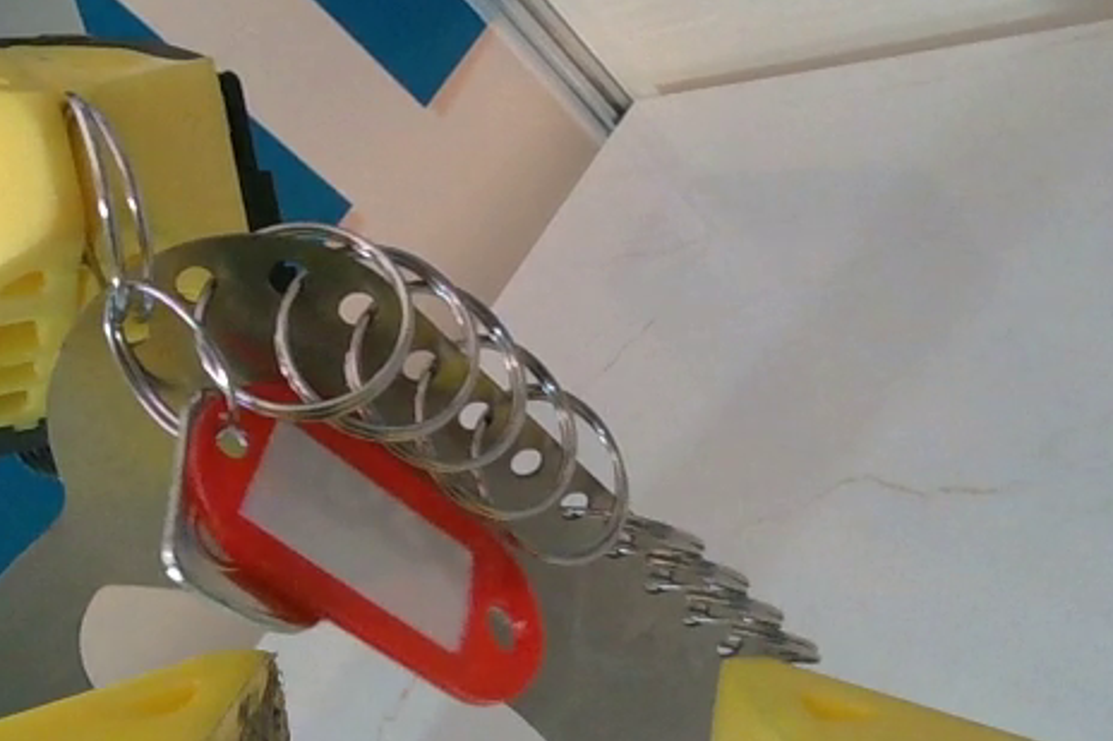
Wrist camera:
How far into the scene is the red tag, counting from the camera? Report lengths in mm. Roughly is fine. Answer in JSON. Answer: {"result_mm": 118}
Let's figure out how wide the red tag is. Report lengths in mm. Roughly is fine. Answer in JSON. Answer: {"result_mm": 21}
